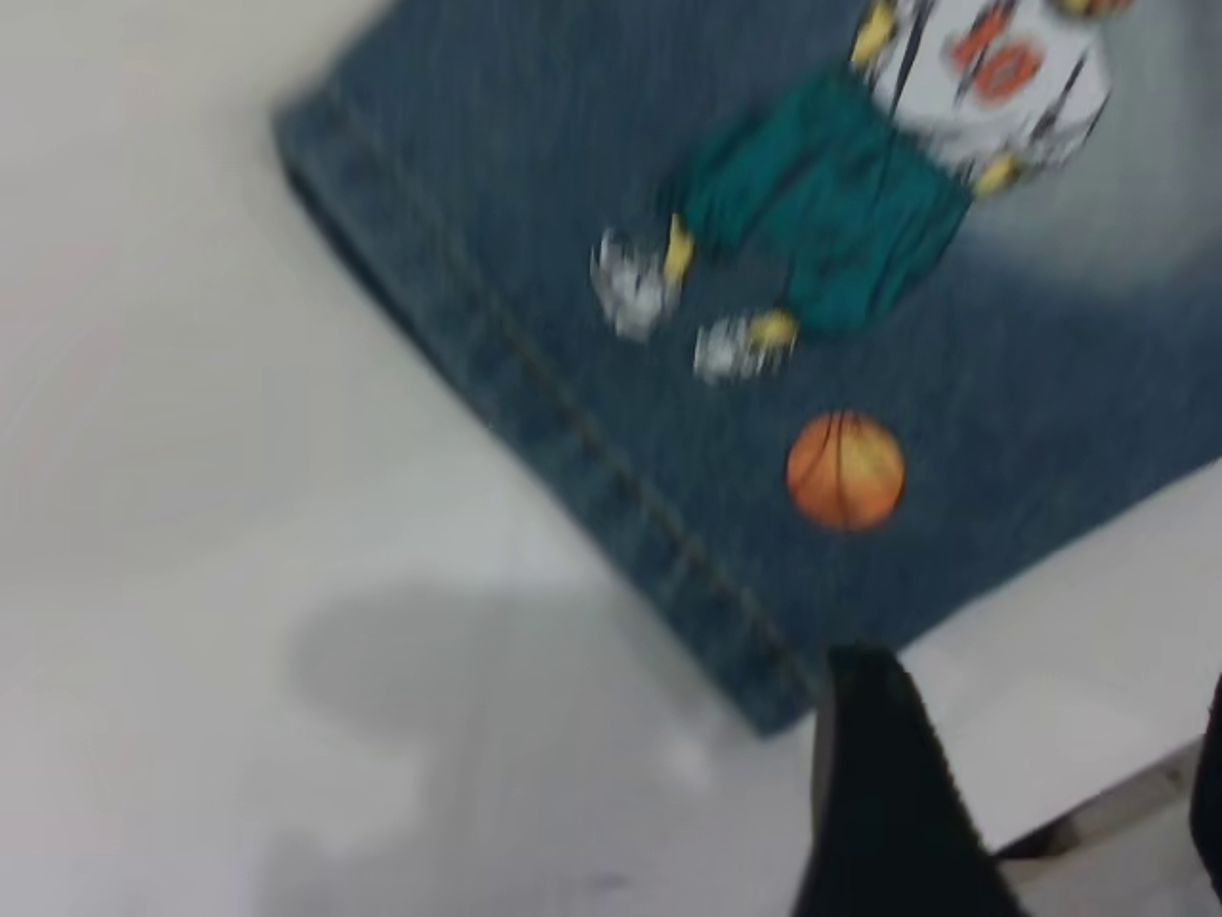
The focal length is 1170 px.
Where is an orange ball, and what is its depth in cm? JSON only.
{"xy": [846, 463], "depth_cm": 27.8}
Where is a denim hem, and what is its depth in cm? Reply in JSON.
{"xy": [367, 201], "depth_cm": 26.0}
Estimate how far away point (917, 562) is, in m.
0.276
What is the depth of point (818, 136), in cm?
28.4
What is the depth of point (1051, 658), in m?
0.289
